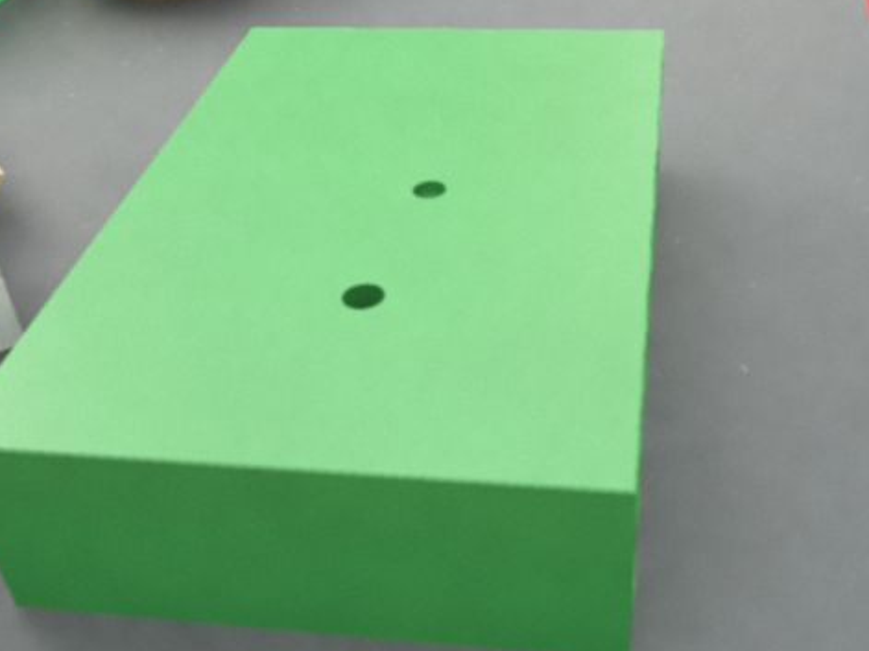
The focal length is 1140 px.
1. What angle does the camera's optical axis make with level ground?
about 37 degrees
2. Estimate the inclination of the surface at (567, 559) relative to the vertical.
about 0 degrees
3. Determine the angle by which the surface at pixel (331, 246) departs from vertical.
about 90 degrees
